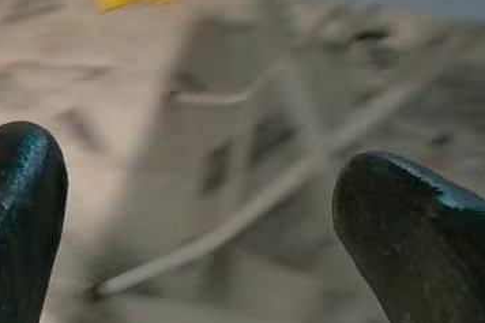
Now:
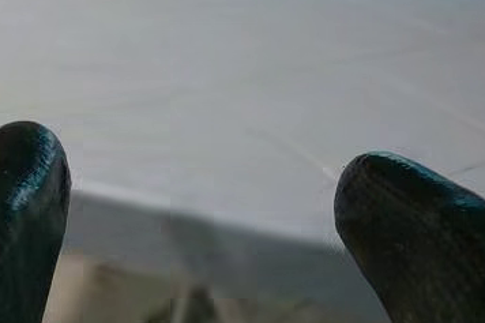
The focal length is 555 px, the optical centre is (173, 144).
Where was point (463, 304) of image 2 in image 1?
on the gripper
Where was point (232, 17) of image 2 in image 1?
out of view
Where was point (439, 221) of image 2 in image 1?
on the gripper
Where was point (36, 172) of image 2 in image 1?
on the gripper
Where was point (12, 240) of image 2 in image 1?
on the gripper
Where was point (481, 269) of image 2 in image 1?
on the gripper
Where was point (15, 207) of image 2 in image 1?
on the gripper
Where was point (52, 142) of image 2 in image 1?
on the gripper
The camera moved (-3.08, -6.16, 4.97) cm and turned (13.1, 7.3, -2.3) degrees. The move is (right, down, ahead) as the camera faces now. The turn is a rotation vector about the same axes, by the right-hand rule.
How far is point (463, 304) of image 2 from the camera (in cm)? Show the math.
Match in image 1: it moves with the camera, so can't triangulate
Depth by eye ≈ 6.8 cm
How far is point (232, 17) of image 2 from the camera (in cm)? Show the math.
Match in image 1: out of view, so can't triangulate
Depth by eye ≈ 38.2 cm
